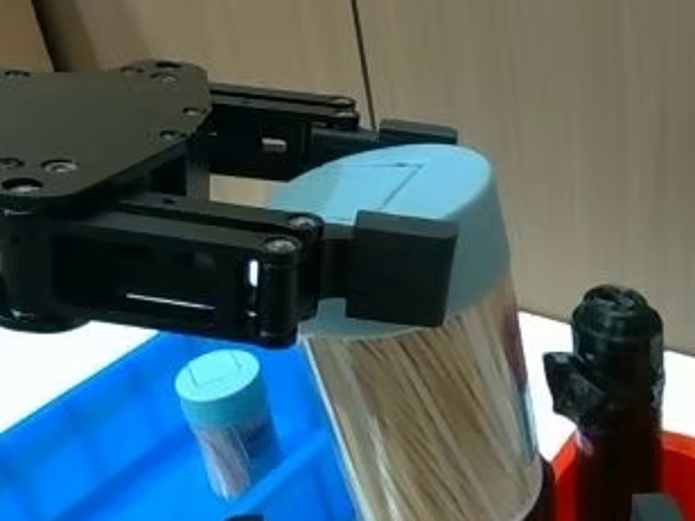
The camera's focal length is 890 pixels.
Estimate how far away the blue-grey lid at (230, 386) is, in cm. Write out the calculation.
Actual size ≈ 4.8 cm
Edges: (177, 391), (263, 384)
Size in the image = √((263 − 177)² + (391 − 384)²) = 86 px
Distance = focal length × actual size / size in the image = 890 × 4.8 / 86 = 49.7 cm
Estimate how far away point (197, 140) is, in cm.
17.9
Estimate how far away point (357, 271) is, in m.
0.154
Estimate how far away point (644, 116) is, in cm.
55.8
